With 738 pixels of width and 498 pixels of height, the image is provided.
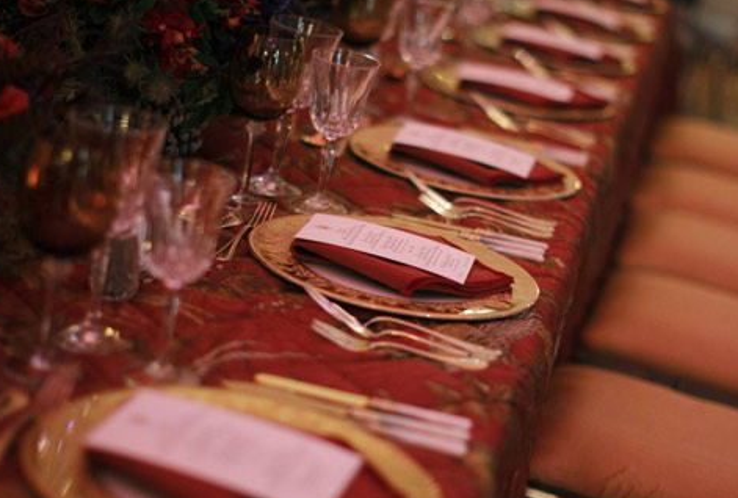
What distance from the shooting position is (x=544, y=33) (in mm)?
2765

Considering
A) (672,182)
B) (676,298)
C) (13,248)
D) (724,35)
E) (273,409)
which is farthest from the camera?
(724,35)

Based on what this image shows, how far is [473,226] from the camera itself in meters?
1.44

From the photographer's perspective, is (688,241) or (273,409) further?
(688,241)

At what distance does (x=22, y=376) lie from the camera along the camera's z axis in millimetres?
859

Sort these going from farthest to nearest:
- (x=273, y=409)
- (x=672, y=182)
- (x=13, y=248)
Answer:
1. (x=672, y=182)
2. (x=13, y=248)
3. (x=273, y=409)

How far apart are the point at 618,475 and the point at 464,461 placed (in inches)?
28.2

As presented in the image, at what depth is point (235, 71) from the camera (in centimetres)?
129

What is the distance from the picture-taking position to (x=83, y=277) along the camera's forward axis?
42.4 inches

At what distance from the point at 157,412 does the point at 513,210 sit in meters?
0.87

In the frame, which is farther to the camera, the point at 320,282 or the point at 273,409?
the point at 320,282

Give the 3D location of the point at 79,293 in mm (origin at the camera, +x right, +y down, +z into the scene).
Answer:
(-290, 45, 1036)

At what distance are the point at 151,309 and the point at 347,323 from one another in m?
0.20

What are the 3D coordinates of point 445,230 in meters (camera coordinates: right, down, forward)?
(0.10, -0.02, 1.39)

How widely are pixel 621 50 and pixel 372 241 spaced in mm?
1998

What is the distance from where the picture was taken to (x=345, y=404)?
905mm

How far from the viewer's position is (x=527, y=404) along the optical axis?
1033 mm

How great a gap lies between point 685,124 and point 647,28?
0.35 meters

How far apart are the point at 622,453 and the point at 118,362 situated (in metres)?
0.88

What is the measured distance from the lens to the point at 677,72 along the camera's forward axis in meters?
4.83

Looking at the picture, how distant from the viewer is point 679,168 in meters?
3.04

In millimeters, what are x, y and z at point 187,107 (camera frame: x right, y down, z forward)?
(-233, -182, 1325)

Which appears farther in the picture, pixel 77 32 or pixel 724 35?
pixel 724 35
